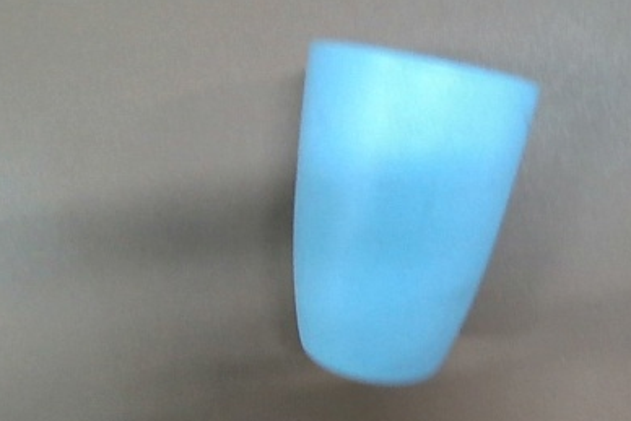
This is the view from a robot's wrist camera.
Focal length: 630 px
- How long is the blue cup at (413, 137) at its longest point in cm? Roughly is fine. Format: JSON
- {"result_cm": 11}
